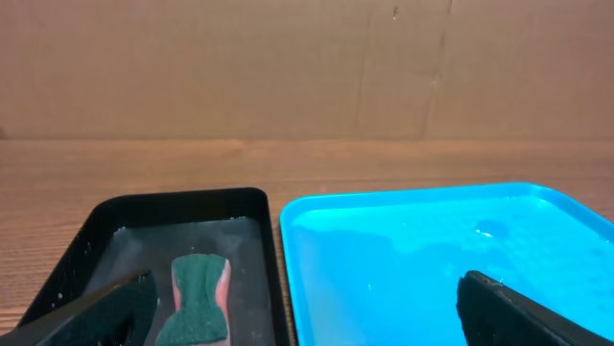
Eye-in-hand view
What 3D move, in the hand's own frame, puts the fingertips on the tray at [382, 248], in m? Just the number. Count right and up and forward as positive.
0.084, -0.158, 0.209
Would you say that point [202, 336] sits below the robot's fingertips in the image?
Yes.
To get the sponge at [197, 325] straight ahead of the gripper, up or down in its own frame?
down
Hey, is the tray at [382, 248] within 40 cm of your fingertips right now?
Yes.
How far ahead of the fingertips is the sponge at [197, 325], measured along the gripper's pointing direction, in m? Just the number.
0.086
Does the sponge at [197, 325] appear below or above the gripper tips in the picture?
Below.
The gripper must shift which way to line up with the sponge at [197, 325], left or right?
left
